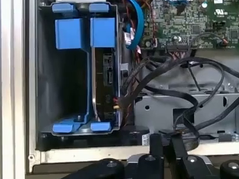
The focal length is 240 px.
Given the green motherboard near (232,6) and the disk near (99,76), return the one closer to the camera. the disk
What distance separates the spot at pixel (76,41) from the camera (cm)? 21.3 centimeters
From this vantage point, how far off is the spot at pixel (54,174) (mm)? 202 millimeters
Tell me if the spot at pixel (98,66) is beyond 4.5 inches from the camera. yes
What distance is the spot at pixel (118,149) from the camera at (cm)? 20.0 centimeters
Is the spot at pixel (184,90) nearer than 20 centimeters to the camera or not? no
